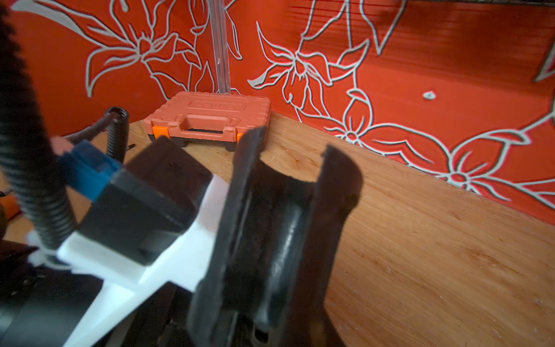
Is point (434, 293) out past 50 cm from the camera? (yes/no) no
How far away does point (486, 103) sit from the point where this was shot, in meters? 0.345 m
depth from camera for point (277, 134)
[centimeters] 51.9 cm
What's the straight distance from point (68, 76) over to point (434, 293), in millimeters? 775 mm
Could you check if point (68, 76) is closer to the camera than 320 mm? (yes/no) no
